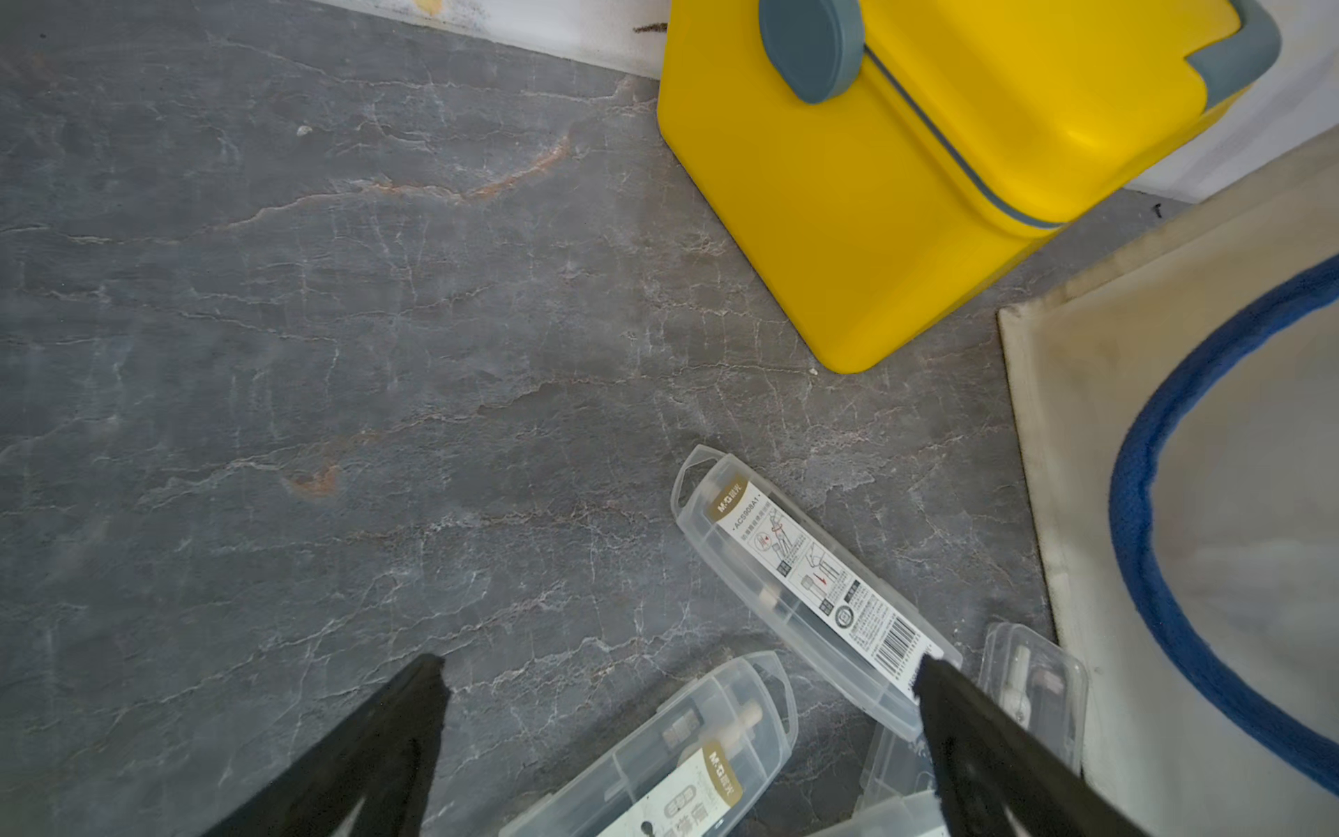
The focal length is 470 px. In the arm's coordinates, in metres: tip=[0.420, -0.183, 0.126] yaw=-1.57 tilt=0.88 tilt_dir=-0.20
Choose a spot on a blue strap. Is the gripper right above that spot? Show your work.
Blue strap: at (1132, 503)
Going straight down, the gripper lands at: (617, 646)
Offset right in the image ~ 0.189 m
Offset up in the image ~ 0.049 m
Image right, in the arm's axes = (cos(yaw), sin(yaw)) = (cos(-1.57), sin(-1.57)) = (0.001, -1.000)
Image up, in the arm's axes = (-sin(yaw), cos(yaw)) = (1.000, 0.001)
Move = offset right * image right + offset up * image up = 0.189 * (0.001, -1.000) + 0.049 * (1.000, 0.001) = (0.049, -0.189) m
New position = tip + move = (0.420, -0.183) + (0.049, -0.189) = (0.469, -0.372) m
Length of the move = sqrt(0.049**2 + (-0.189)**2) = 0.195 m
Lined up (within 0.02 m)? 0.195 >= 0.02, so no
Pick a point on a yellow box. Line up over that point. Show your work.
Yellow box: at (881, 196)
Going straight down, the gripper lands at: (617, 646)
Offset right in the image ~ 0.081 m
Offset up in the image ~ 0.150 m
Image right, in the arm's axes = (cos(yaw), sin(yaw)) = (cos(-1.57), sin(-1.57)) = (0.001, -1.000)
Image up, in the arm's axes = (-sin(yaw), cos(yaw)) = (1.000, 0.001)
Move = offset right * image right + offset up * image up = 0.081 * (0.001, -1.000) + 0.150 * (1.000, 0.001) = (0.150, -0.081) m
New position = tip + move = (0.420, -0.183) + (0.150, -0.081) = (0.570, -0.264) m
Length of the move = sqrt(0.150**2 + (-0.081)**2) = 0.170 m
Lined up already (within 0.02 m)? 0.170 >= 0.02, so no
